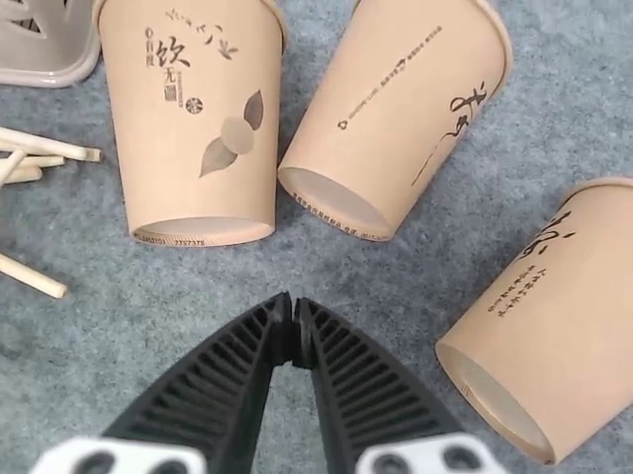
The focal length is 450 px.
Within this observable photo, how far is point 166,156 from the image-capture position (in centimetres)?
14.4

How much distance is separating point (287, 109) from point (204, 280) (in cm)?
9.2

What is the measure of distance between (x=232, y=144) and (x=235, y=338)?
0.225ft

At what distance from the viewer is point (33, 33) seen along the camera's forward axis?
0.594ft

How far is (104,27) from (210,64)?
0.149 feet

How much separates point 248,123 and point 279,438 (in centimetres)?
11.6

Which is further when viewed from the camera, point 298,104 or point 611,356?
point 298,104

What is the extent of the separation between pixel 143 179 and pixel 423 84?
0.327 ft

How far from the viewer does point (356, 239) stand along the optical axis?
0.648 ft

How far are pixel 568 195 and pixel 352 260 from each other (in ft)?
0.30

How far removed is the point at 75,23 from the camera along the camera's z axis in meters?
0.20

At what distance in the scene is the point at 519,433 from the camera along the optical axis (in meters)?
0.16

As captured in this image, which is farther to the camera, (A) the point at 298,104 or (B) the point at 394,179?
(A) the point at 298,104

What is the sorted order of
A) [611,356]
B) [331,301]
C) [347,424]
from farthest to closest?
[331,301] → [611,356] → [347,424]

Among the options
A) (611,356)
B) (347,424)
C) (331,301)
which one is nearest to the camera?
(347,424)

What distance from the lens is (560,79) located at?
0.24 m

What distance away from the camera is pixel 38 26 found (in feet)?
0.59

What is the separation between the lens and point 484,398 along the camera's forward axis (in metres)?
0.17

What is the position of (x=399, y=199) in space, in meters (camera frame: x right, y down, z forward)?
(0.031, -0.012, 0.160)

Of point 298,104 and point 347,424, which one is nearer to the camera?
point 347,424

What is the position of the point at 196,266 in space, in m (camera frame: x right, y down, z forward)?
(-0.048, 0.014, 0.187)

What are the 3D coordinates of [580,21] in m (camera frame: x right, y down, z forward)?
(0.153, -0.121, 0.256)

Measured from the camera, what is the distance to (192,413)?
85mm
